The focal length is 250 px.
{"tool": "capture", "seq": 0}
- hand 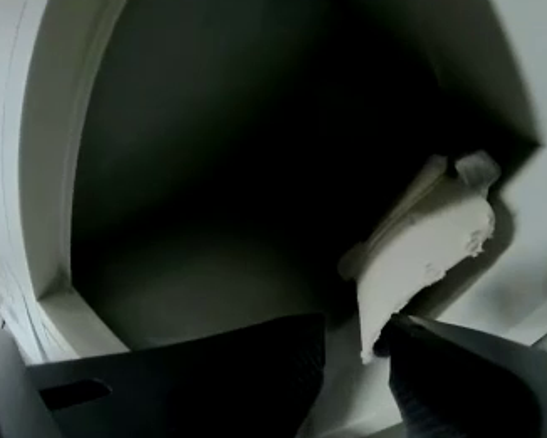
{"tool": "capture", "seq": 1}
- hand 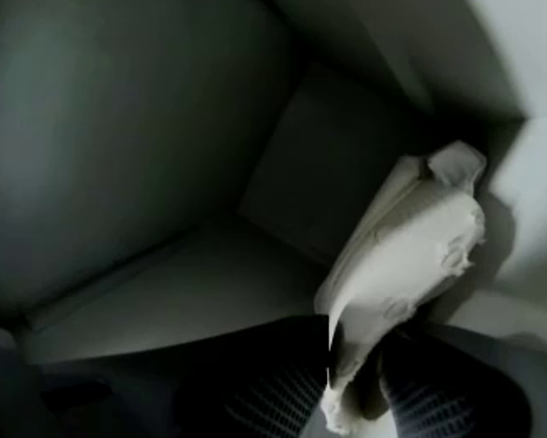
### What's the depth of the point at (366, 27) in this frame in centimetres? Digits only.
14.0

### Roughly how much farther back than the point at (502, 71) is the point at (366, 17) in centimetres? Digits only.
4.3

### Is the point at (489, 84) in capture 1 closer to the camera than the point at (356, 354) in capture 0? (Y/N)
Y.

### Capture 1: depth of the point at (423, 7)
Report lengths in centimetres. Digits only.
8.5

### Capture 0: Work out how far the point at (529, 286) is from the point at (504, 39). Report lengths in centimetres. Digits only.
12.9

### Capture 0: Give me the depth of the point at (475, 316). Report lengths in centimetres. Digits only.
9.6

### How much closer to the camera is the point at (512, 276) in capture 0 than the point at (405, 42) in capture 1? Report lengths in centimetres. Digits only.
4.1

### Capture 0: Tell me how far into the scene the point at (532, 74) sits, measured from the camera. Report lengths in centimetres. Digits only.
7.5

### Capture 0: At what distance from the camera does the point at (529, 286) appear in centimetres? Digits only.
7.4

